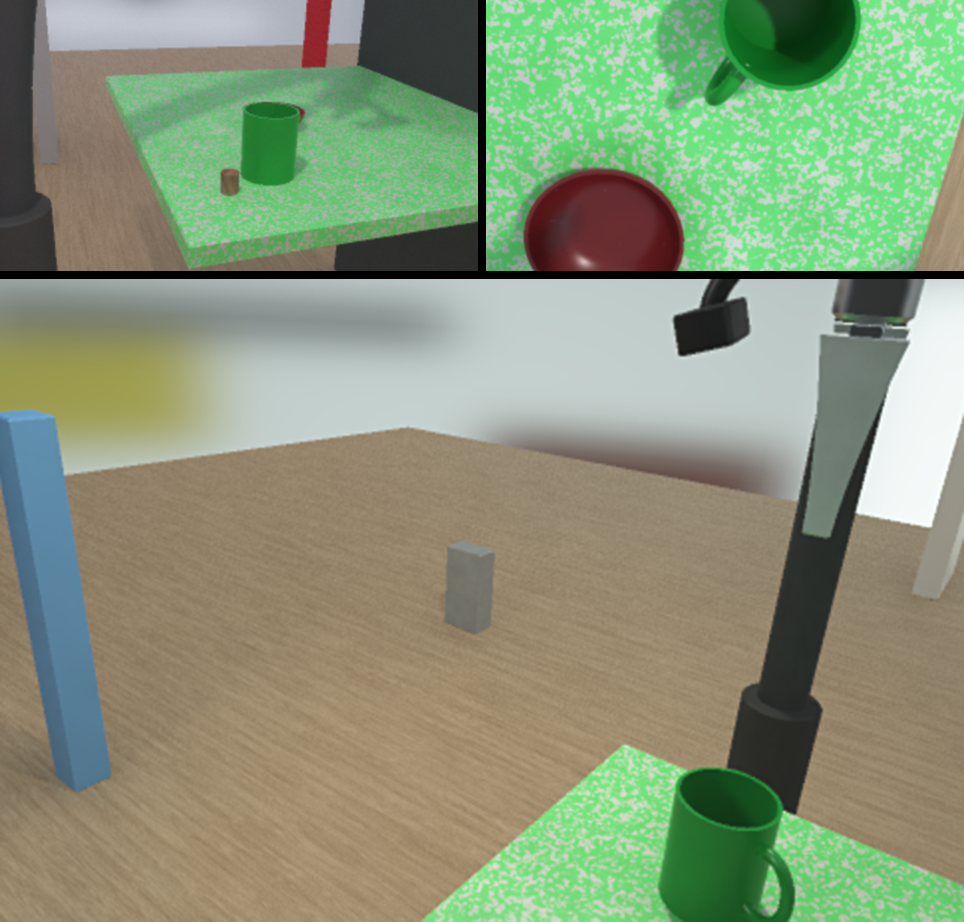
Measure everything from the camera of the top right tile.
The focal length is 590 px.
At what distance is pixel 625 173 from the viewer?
42.3 centimetres

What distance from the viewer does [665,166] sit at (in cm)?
45.6

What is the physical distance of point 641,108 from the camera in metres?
0.440

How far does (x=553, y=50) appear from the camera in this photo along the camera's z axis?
42.6 cm

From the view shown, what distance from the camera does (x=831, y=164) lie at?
1.486ft

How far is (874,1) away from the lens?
0.408m

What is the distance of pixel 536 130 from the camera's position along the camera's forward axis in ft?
1.468

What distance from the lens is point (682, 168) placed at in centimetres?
45.6

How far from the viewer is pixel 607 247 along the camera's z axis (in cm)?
47.7
